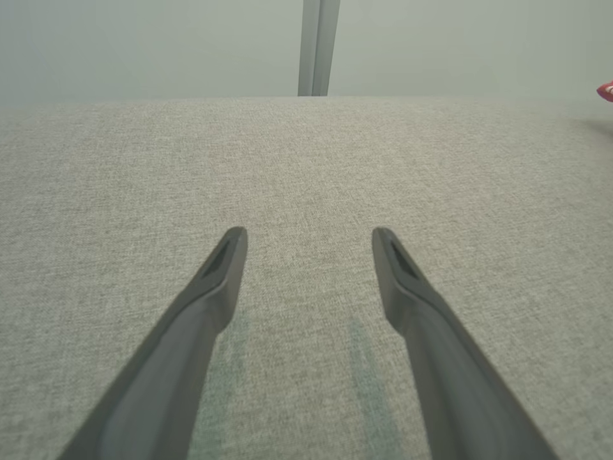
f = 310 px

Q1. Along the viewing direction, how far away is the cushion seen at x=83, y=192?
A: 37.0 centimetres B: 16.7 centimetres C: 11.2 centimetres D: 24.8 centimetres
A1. B

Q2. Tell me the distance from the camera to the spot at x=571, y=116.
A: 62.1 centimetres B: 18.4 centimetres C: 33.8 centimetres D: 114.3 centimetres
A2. C

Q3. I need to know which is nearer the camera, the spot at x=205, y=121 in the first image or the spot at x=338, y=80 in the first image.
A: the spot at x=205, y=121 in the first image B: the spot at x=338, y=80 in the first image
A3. A

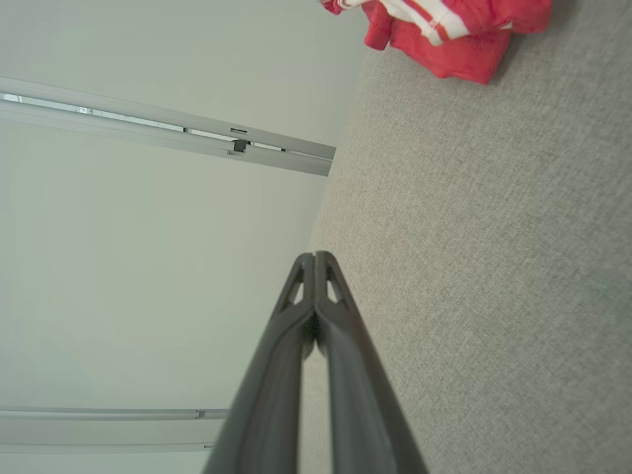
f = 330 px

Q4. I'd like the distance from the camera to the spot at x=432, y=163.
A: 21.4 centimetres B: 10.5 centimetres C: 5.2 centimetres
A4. A

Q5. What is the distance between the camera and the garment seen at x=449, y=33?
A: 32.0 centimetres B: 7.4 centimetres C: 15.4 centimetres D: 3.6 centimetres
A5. C

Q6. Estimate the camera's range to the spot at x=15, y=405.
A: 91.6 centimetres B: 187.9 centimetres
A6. A

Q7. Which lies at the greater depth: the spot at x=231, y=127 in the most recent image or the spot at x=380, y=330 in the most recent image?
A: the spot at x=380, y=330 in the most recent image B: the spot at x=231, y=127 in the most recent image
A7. B

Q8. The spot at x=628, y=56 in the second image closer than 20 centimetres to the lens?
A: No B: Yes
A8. B

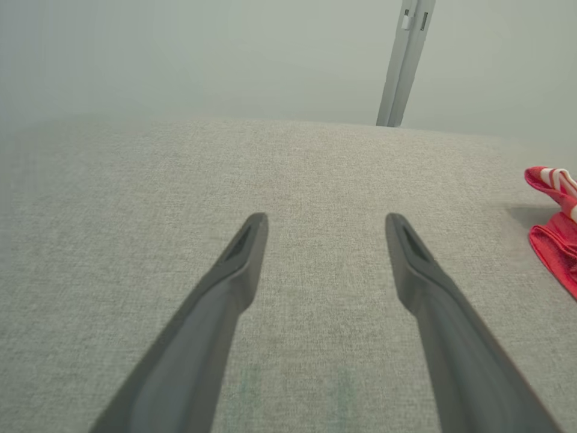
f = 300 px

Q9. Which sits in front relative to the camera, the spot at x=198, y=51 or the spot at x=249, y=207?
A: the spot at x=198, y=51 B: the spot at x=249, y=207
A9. B

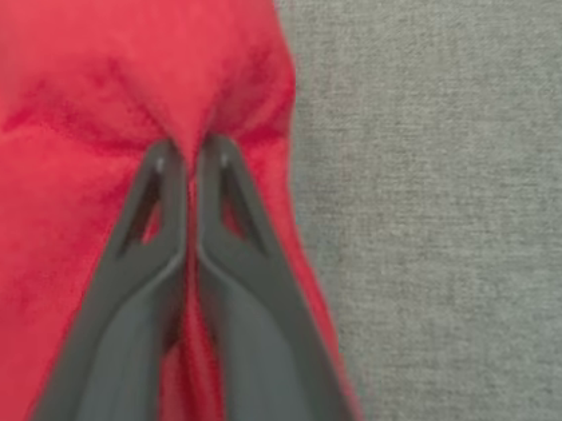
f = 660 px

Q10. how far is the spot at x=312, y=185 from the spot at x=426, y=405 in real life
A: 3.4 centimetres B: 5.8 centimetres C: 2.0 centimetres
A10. B

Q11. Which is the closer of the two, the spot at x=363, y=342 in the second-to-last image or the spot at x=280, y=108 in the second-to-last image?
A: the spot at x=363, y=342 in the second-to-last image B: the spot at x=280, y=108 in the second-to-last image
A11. A

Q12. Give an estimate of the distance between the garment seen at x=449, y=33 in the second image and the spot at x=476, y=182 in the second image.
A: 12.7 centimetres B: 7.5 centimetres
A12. B

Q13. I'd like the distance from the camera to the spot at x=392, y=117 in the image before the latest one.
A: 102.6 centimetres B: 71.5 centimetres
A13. B

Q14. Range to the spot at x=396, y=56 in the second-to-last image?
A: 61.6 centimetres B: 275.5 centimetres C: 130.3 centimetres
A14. A

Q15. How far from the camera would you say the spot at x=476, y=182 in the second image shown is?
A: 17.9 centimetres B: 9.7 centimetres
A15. A

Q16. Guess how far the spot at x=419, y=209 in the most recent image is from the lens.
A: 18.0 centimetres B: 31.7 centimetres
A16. A

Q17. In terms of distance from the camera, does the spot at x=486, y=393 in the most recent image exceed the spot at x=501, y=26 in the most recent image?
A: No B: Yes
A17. A

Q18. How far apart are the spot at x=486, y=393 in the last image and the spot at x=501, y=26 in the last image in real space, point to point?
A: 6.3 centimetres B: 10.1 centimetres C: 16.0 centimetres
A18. B

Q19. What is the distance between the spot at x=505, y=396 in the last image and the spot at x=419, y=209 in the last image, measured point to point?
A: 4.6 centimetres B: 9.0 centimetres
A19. A

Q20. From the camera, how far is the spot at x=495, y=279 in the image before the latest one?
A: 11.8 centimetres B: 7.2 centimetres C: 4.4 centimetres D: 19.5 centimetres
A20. D

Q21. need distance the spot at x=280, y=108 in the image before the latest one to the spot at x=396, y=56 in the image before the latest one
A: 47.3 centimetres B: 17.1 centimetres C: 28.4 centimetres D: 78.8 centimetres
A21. C

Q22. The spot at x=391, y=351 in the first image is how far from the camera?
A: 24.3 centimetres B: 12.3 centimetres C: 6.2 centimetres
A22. B

